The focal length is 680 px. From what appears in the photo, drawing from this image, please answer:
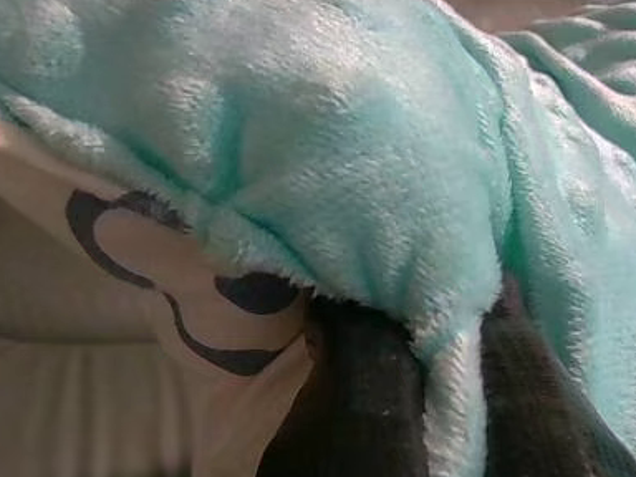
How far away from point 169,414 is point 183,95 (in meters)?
0.466

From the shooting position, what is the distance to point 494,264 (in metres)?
0.080

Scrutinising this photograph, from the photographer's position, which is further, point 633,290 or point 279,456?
point 633,290

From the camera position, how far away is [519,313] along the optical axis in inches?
3.03

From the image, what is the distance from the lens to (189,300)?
0.358 feet

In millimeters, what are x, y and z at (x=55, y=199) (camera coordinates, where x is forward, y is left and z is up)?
(108, 40, 6)

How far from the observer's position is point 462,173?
8.0cm

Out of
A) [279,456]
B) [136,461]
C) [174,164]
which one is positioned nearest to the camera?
[279,456]

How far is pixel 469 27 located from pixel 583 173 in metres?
0.030

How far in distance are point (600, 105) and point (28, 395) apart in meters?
0.474

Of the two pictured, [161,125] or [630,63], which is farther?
[630,63]

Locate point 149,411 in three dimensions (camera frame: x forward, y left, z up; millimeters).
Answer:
(517, 124, -129)

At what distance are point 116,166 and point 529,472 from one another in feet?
0.206

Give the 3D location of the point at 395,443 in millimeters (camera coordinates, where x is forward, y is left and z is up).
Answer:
(62, -7, -19)

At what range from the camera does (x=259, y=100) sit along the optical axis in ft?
0.270

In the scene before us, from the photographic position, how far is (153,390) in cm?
53.4

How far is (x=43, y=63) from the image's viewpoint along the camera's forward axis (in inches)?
3.90

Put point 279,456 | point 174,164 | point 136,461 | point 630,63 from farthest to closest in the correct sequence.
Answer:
point 136,461 > point 630,63 > point 174,164 > point 279,456

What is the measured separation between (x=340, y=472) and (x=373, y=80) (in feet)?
0.145

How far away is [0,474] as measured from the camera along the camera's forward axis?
17.94 inches

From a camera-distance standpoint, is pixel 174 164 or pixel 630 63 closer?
pixel 174 164

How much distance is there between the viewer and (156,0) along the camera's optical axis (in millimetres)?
95
